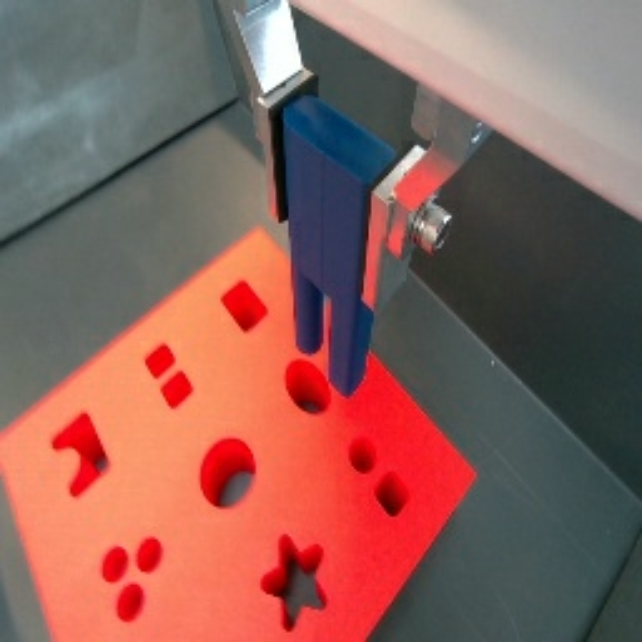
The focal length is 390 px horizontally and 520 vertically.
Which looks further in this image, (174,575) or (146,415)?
(146,415)

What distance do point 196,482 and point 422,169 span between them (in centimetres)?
20.8

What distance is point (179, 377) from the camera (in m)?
0.288

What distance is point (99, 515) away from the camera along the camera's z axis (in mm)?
242

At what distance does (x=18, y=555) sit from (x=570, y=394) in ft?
1.382

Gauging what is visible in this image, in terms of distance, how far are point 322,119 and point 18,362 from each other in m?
0.362

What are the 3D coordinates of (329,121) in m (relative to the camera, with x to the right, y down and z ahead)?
(0.005, -0.048, 0.125)

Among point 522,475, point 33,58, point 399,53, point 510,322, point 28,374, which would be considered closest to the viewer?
point 399,53

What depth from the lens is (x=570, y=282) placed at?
273mm

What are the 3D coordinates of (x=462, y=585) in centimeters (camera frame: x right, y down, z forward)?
(10.1, 13.5, 26.3)

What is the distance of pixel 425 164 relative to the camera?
0.348 feet

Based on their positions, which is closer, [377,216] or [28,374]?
[377,216]

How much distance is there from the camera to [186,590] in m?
0.222

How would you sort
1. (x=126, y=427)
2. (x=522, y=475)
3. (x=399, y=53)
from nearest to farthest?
(x=399, y=53) → (x=126, y=427) → (x=522, y=475)

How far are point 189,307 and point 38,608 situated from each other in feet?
0.607

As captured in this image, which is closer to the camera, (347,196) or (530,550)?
(347,196)

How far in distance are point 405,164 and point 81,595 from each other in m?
0.247

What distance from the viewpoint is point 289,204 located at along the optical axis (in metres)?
0.145

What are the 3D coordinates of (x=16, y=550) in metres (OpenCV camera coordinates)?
(-0.216, 0.125, 0.282)

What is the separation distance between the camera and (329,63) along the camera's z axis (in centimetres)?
37.1

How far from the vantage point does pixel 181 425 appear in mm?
268

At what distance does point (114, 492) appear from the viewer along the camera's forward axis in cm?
24.8

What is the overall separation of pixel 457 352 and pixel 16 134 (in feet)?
1.592
